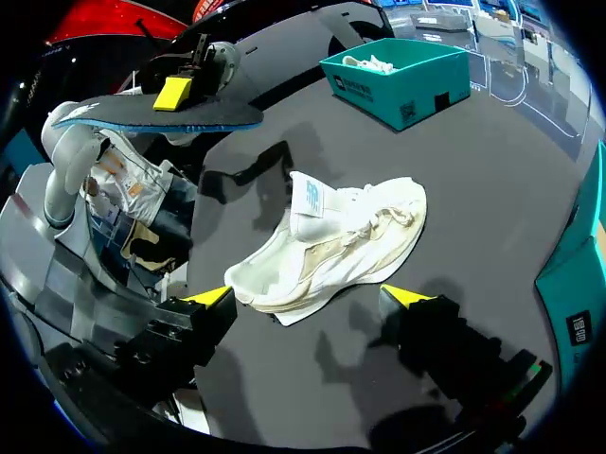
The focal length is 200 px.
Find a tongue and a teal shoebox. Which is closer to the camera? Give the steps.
Tongue: at (316, 210), depth ≈ 18.0 cm
Teal shoebox: at (430, 80), depth ≈ 29.6 cm
Depths: 18.0 < 29.6
Answer: tongue
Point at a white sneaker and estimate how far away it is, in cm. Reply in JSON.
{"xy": [339, 238], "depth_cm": 20.2}
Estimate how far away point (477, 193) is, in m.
0.235
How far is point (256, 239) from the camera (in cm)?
39.7
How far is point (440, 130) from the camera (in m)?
0.331
